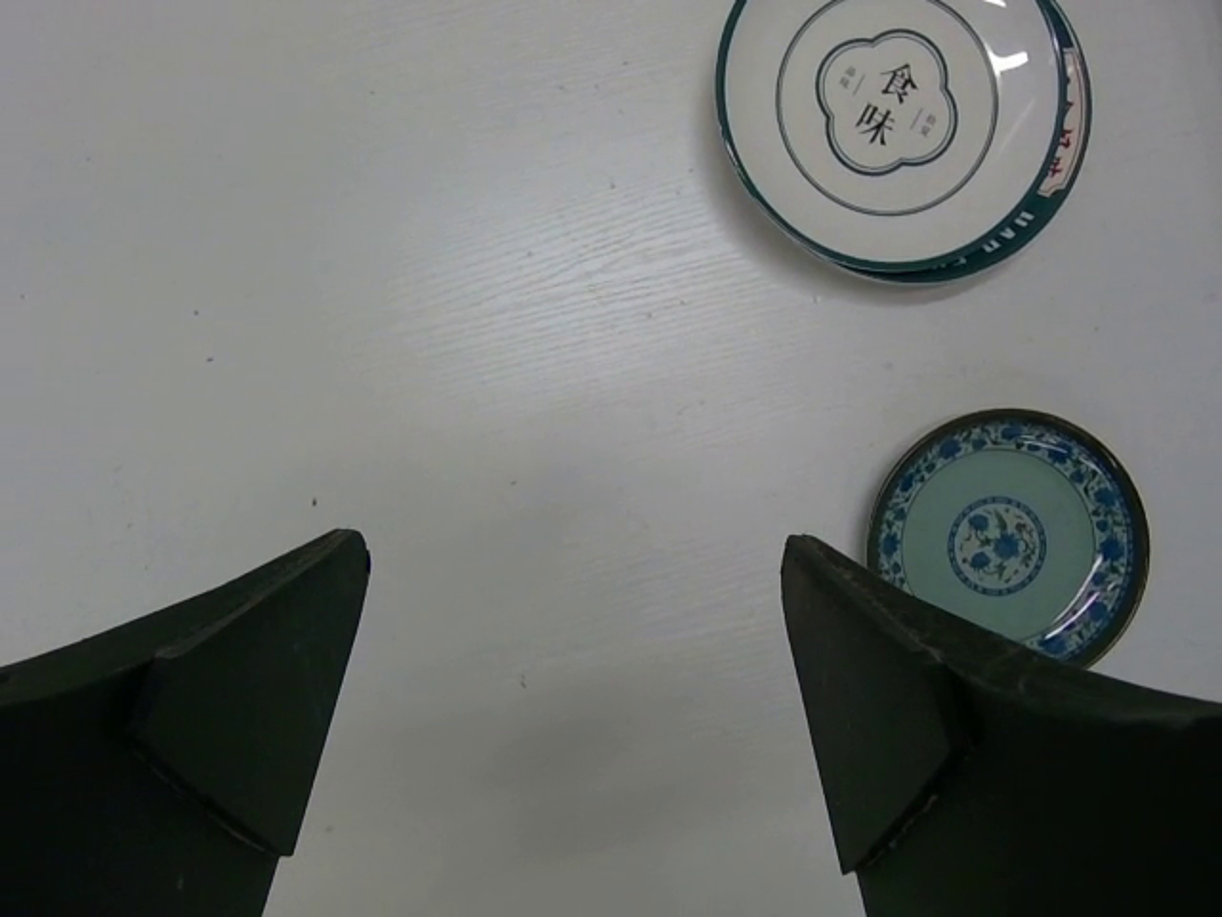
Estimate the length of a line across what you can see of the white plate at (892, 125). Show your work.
Actual size ≈ 17.5 cm
Edge pixels: (724, 135), (1058, 135)
Size in pixels = 1058 - 724 = 334 px
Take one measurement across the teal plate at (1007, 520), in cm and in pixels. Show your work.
Actual size ≈ 14.5 cm
Edge pixels: (897, 466), (1144, 578)
Size in pixels = √((1144 - 897)² + (578 - 466)²) = 271 px
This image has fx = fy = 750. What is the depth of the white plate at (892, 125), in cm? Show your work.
Distance from the camera = focal length · actual size / size in pixels = 750 · 17.5 / 334 = 39.3 cm
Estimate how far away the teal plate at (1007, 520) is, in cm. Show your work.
Distance from the camera = focal length · actual size / size in pixels = 750 · 14.5 / 271 = 40.1 cm
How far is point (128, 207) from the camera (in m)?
0.406
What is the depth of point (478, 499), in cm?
40.9
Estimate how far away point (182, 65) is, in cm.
40.4
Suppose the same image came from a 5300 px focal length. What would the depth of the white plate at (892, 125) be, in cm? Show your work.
Distance from the camera = focal length · actual size / size in pixels = 5300 · 17.5 / 334 = 277.7 cm
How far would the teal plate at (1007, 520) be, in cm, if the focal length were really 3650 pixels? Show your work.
Distance from the camera = focal length · actual size / size in pixels = 3650 · 14.5 / 271 = 195.3 cm
